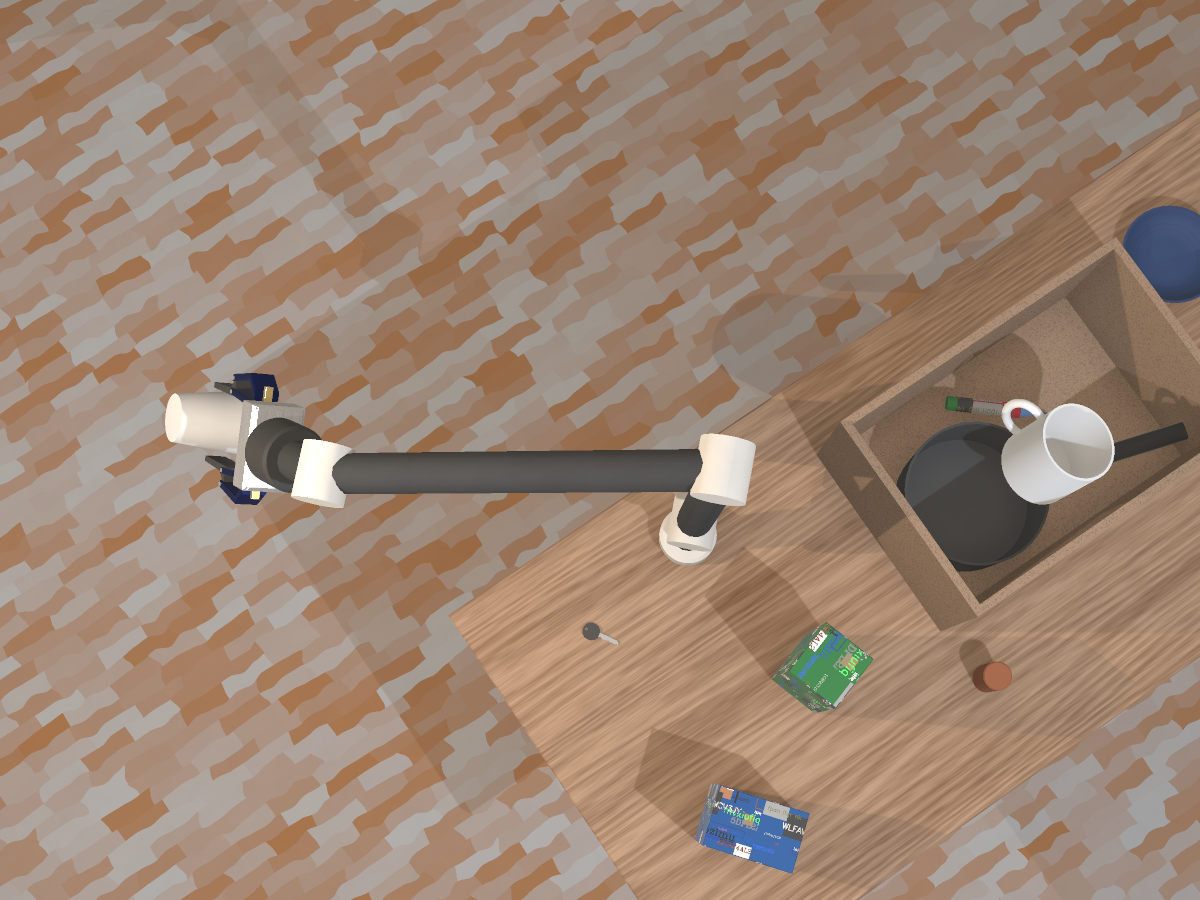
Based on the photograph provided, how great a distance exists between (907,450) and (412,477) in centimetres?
74.5

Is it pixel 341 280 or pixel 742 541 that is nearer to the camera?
pixel 742 541

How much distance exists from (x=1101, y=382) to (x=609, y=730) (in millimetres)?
740

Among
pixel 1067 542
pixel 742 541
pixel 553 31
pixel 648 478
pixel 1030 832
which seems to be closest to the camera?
pixel 648 478

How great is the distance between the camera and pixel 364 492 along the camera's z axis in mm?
1776

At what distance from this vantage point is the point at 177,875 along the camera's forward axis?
302.8cm

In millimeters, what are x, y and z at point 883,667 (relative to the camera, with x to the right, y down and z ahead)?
(341, 261, 2208)

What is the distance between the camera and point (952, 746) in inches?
86.33

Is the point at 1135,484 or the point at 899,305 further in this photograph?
the point at 899,305

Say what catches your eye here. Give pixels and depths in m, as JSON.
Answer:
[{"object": "box", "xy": [822, 669], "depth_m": 2.010}, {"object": "bowl", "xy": [1167, 251], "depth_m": 2.292}]

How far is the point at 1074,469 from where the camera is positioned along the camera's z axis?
213.0 centimetres

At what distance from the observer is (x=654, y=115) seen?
3251mm

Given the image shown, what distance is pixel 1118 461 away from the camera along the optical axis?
7.376ft

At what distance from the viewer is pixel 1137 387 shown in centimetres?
224.7

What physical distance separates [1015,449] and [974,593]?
0.715 ft

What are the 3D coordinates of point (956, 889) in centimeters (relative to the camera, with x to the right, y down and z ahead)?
(58.7, 72.4, 302.9)

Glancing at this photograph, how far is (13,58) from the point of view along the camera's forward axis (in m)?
3.264

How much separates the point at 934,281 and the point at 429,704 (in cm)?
113.5
